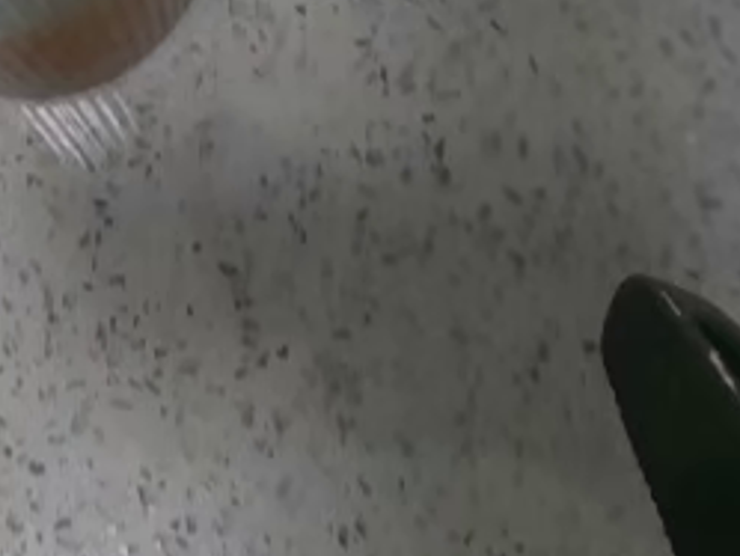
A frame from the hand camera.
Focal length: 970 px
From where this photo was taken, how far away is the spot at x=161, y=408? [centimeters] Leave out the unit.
19.3

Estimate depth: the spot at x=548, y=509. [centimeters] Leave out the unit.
20.0

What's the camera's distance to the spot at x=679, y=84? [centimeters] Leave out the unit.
20.9

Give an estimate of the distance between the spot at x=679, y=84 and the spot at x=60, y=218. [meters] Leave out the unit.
0.126

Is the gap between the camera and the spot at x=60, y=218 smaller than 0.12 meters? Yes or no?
No.

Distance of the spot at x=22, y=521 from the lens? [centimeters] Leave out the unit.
18.8

